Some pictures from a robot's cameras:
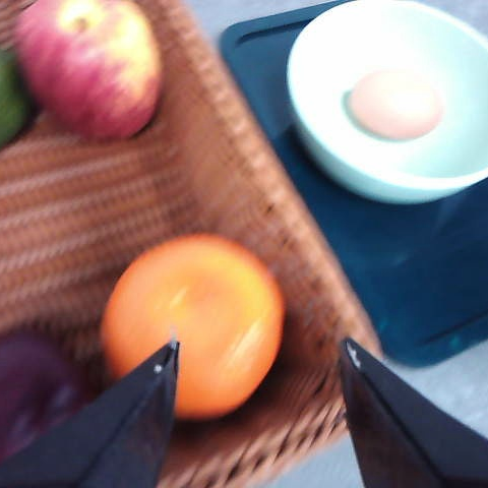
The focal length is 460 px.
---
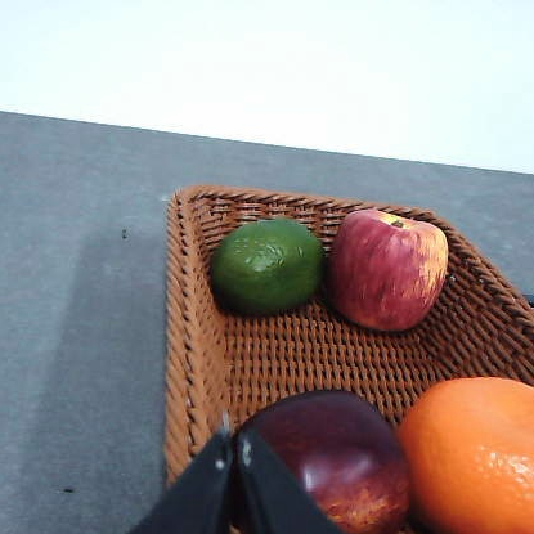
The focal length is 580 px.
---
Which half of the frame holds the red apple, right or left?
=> Right.
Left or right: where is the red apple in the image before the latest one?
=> Left.
